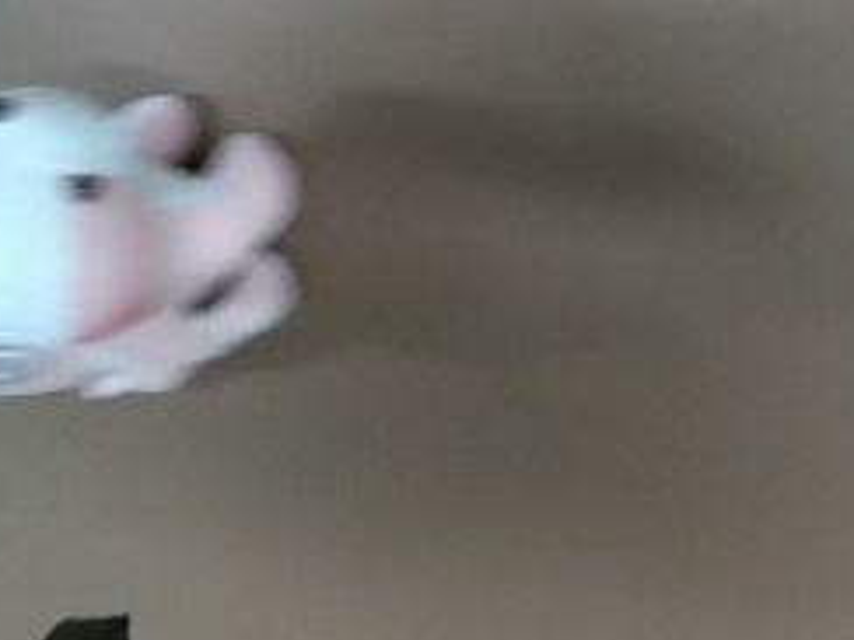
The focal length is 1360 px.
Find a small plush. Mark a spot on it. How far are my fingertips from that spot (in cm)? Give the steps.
Where the fingertips would meet: at (535, 634), depth ≈ 16.4 cm
Small plush: at (57, 243), depth ≈ 47.6 cm
Forward = object depth − fingertip depth = 47.6 − 16.4 = 31.2 cm
Right of the fingertips ≈ -18.9 cm
Down from the fingertips ≈ -2.4 cm
Distance = √(forward² + right² + down²) = √(31.2² + (-18.9)² + (-2.4)²) = 36.6 cm
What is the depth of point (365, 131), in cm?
58.7
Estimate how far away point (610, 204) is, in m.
0.561
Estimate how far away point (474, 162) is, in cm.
57.5
